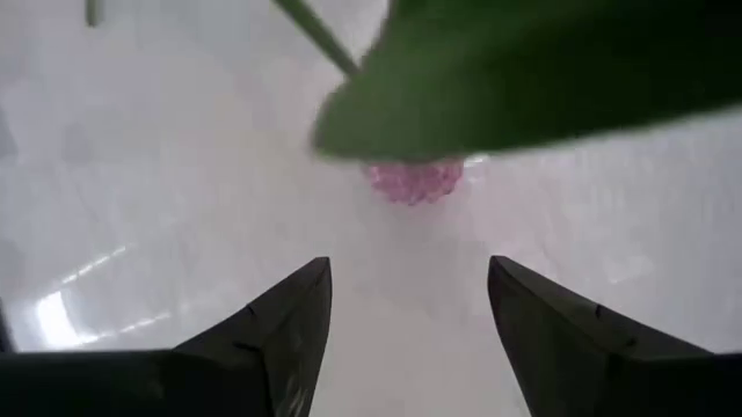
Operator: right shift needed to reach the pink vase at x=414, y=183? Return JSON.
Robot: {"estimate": true}
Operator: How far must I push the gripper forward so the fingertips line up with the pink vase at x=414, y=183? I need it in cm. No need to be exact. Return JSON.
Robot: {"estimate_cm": 14}
